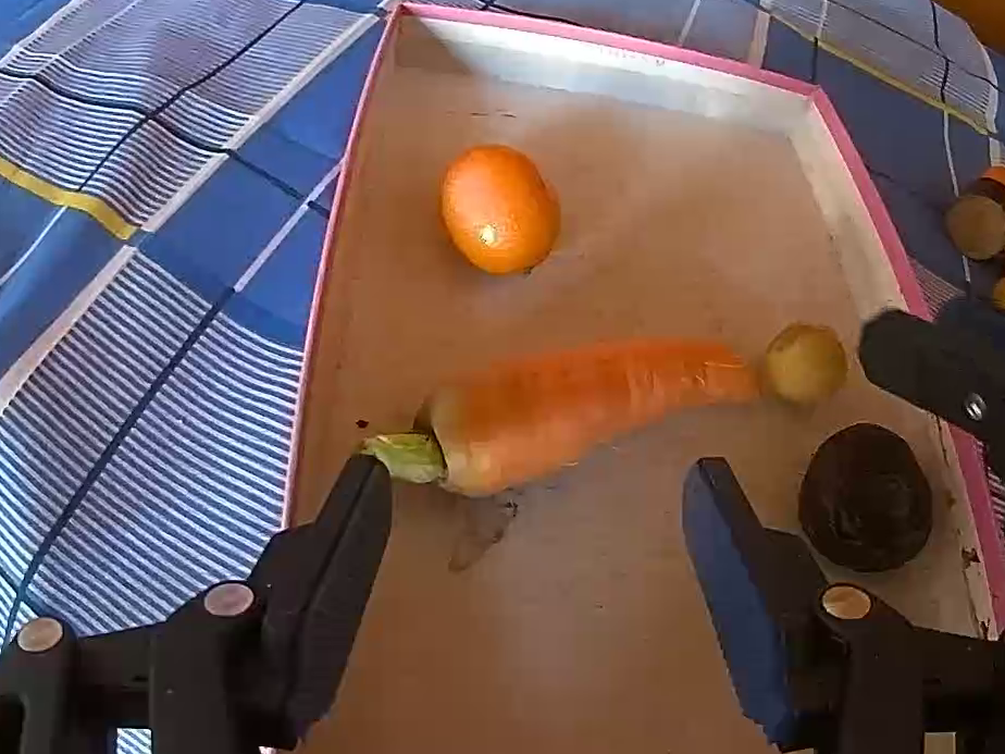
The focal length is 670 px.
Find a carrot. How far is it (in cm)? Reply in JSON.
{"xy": [530, 417], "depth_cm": 14.7}
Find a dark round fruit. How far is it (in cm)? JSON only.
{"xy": [863, 495], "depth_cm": 16.1}
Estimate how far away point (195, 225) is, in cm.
20.0
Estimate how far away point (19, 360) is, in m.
0.153
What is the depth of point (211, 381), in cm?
17.4
